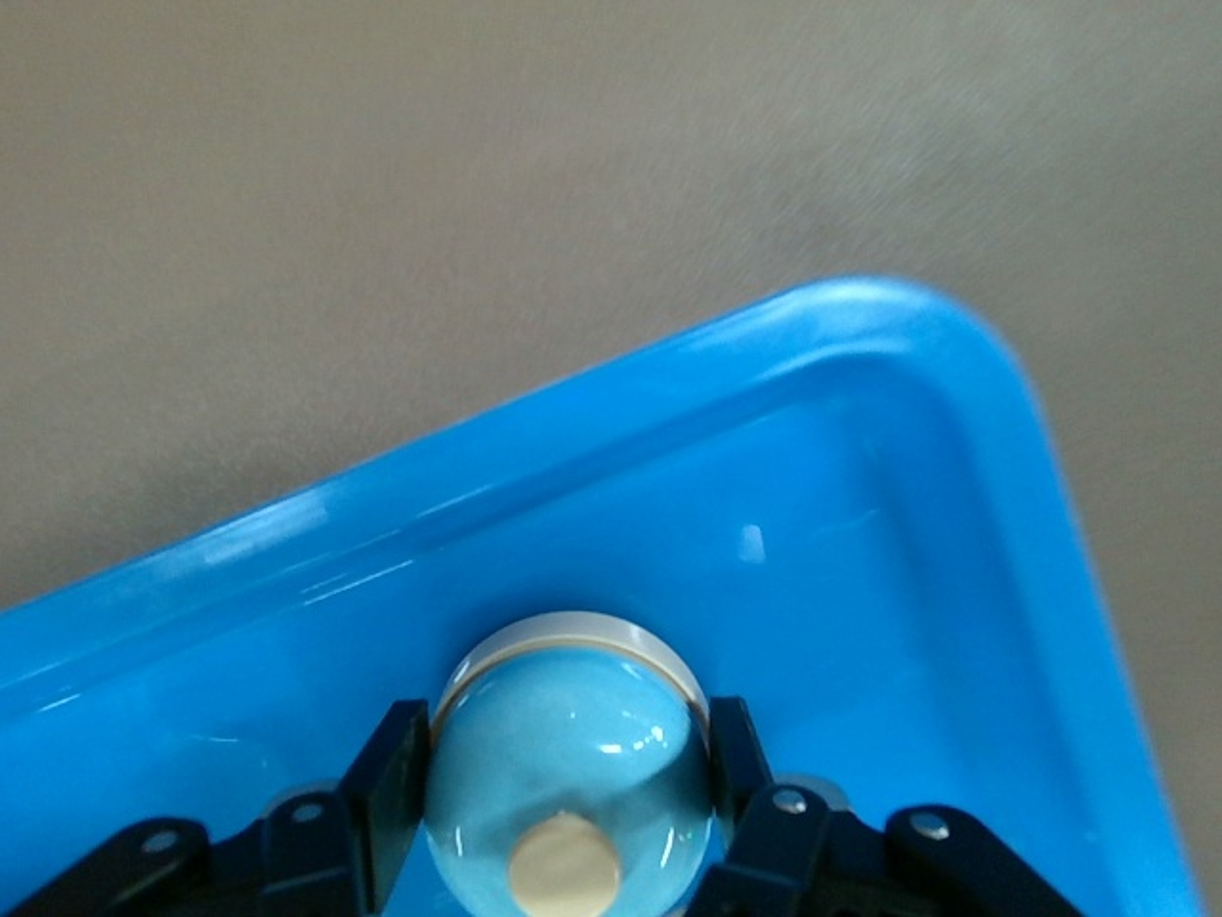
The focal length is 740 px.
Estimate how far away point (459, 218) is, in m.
0.160
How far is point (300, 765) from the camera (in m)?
0.172
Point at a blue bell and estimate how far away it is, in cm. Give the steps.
Location: (569, 755)
Opposite edges: (430, 764), (709, 764)
Span in pixels = 709 − 430 = 279 px
Actual span ≈ 5.2 cm
Depth = focal length × actual span ÷ span in pixels = 740 × 5.2 ÷ 279 = 13.8 cm
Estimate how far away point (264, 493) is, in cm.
16.7
